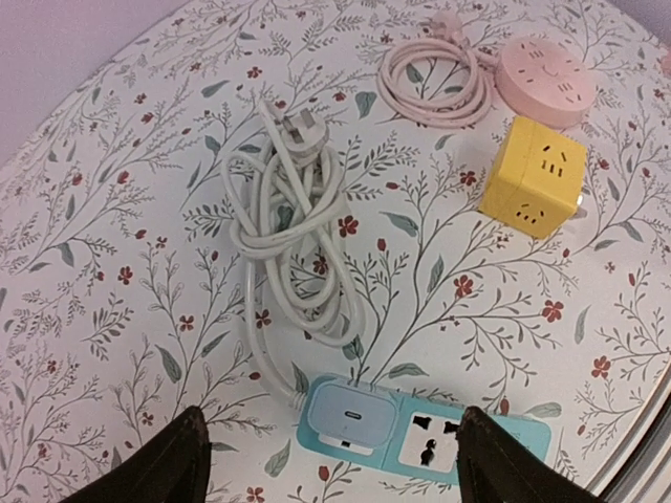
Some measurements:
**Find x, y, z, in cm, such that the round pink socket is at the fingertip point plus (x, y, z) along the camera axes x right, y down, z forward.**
19.2, -19.8, 16.7

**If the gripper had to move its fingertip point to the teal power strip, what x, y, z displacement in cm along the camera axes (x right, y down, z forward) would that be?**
3.5, 5.7, 9.6

